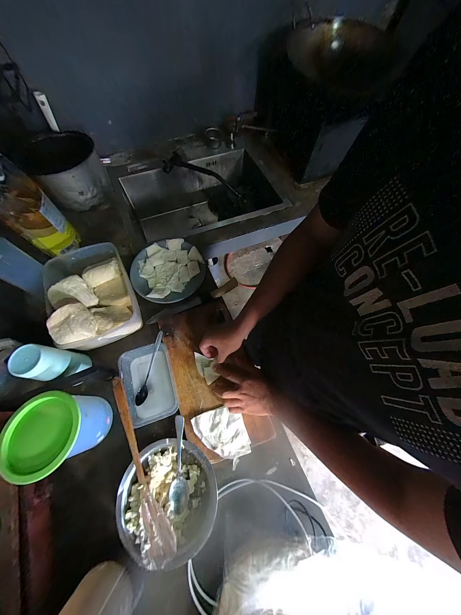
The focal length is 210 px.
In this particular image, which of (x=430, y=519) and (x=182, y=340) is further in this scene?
(x=182, y=340)

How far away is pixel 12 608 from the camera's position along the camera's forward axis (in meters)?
0.295

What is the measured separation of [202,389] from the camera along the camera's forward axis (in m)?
0.500

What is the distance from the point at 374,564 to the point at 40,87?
220.3 cm

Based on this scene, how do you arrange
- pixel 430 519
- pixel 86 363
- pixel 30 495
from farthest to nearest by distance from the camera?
pixel 86 363, pixel 30 495, pixel 430 519

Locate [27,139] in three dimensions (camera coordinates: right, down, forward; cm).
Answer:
(-62.5, -51.8, 64.0)

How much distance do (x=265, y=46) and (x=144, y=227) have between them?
826 mm

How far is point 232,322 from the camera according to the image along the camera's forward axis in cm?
47.3

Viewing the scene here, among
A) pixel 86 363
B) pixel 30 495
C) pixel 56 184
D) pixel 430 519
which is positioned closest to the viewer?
pixel 430 519

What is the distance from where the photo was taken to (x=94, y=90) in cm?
65.7

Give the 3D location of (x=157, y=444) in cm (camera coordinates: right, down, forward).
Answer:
(-15.0, 28.4, 43.0)

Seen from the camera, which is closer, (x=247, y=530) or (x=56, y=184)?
(x=247, y=530)

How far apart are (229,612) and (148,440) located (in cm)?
30.6

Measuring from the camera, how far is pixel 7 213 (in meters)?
0.479

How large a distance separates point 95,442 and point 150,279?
411 millimetres

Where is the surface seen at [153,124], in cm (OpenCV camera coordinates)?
(-32.5, -77.1, 87.7)

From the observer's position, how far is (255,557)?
1.222 ft

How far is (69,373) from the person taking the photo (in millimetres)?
470

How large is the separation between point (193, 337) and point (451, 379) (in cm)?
47.7

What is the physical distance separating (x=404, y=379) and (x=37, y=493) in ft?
1.958

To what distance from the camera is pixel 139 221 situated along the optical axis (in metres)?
0.991

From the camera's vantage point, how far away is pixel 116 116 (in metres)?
0.774

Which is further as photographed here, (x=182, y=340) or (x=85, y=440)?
(x=182, y=340)
